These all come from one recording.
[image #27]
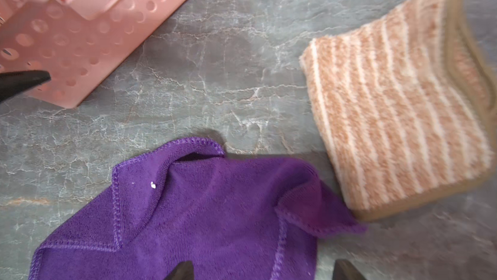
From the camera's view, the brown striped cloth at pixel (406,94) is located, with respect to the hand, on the right.
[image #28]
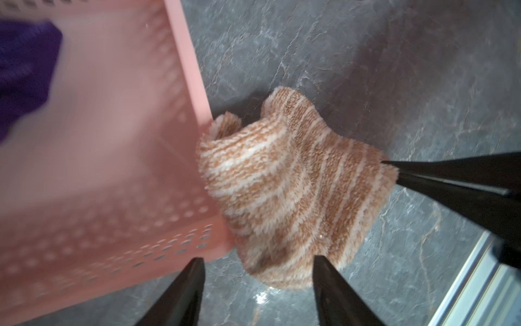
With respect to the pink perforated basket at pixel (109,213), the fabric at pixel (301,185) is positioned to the right in the frame.
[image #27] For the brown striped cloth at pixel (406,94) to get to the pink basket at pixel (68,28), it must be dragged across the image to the left.
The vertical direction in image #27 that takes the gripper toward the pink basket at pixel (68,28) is up.
